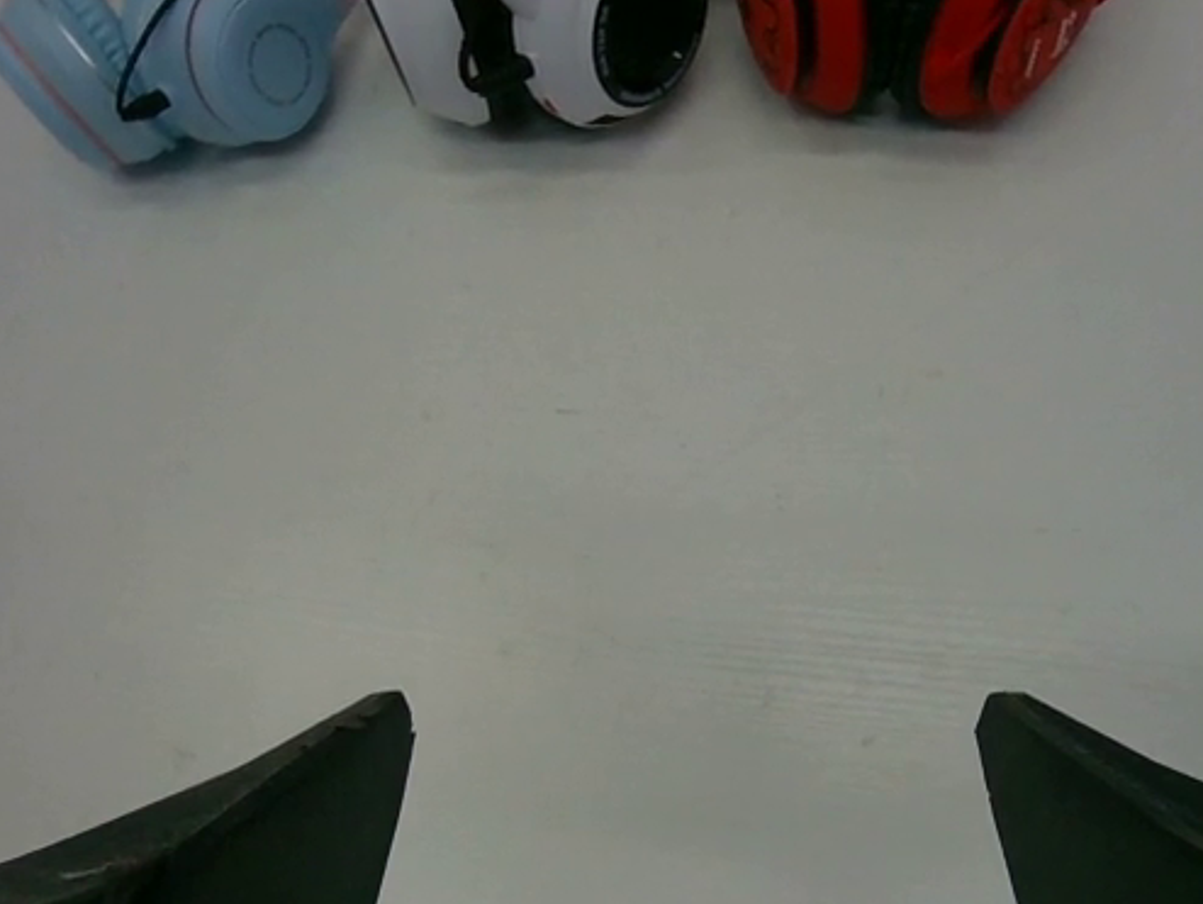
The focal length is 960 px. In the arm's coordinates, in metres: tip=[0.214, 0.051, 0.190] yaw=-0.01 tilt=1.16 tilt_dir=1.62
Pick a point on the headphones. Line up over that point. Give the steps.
Headphones: pixel (960, 45)
Going straight down, the gripper lands at: (778, 806)
Offset right in the picture ~ 0.083 m
Offset up in the picture ~ 0.273 m
Picture right, in the arm's axes = (cos(yaw), sin(yaw)) = (cos(-0.01), sin(-0.01)) = (1.000, -0.010)
Picture up, in the arm's axes = (-sin(yaw), cos(yaw)) = (0.010, 1.000)
Move = offset right * picture right + offset up * picture up = 0.083 * (1.000, -0.010) + 0.273 * (0.010, 1.000) = (0.086, 0.272) m
Goal = tip + move = (0.214, 0.051) + (0.086, 0.272) = (0.300, 0.323) m
Distance to move = sqrt(0.086**2 + 0.272**2) = 0.285 m
Lined up before moving (within 0.02 m)? 0.285 >= 0.02, so no
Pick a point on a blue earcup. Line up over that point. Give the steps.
Blue earcup: pixel (54, 45)
Going straight down, the gripper lands at: (778, 806)
Offset right in the picture ~ -0.284 m
Offset up in the picture ~ 0.306 m
Picture right, in the arm's axes = (cos(yaw), sin(yaw)) = (cos(-0.01), sin(-0.01)) = (1.000, -0.010)
Picture up, in the arm's axes = (-sin(yaw), cos(yaw)) = (0.010, 1.000)
Move = offset right * picture right + offset up * picture up = -0.284 * (1.000, -0.010) + 0.306 * (0.010, 1.000) = (-0.281, 0.309) m
Goal = tip + move = (0.214, 0.051) + (-0.281, 0.309) = (-0.067, 0.360) m
Distance to move = sqrt((-0.281)**2 + 0.309**2) = 0.418 m
Lined up before moving (within 0.02 m)? 0.418 >= 0.02, so no
